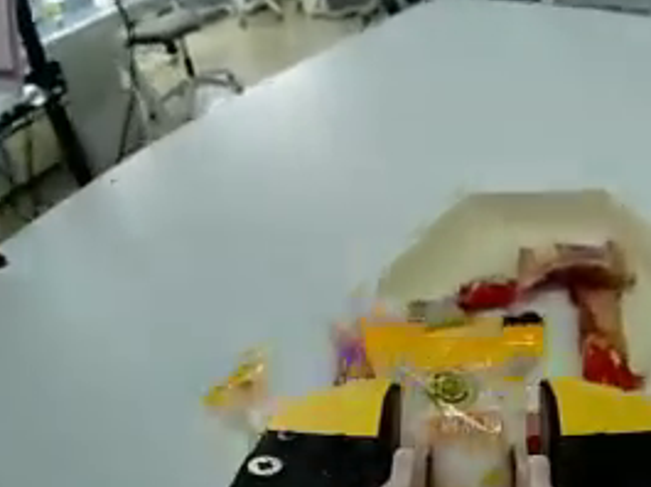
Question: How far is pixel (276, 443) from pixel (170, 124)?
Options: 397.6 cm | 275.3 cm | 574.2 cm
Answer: 275.3 cm

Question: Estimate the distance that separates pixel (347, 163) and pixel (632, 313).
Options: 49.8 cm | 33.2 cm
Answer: 33.2 cm

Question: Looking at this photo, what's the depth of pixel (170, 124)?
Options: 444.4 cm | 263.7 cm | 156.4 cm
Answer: 263.7 cm

